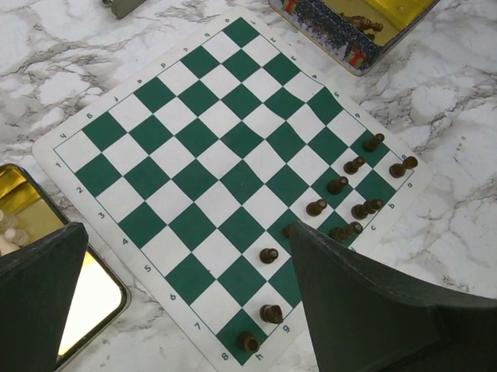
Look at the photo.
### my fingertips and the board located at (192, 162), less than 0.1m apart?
no

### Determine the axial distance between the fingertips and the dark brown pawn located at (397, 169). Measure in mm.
185mm

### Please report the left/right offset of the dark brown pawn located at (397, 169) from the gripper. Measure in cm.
right 23.3cm

